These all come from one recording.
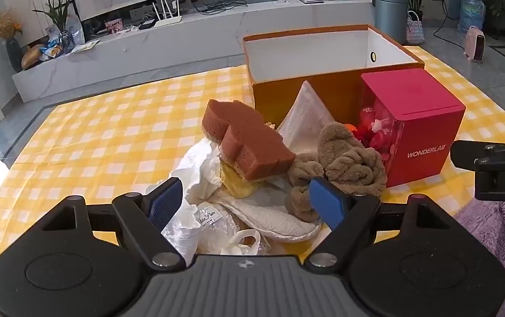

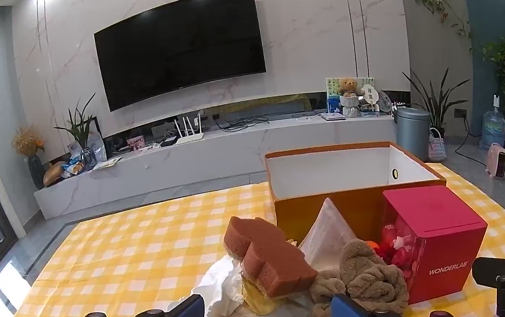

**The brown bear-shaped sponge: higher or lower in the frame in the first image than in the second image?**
Higher

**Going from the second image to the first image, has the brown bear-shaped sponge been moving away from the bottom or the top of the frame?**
The bottom

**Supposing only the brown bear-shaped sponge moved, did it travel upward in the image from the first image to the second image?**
No

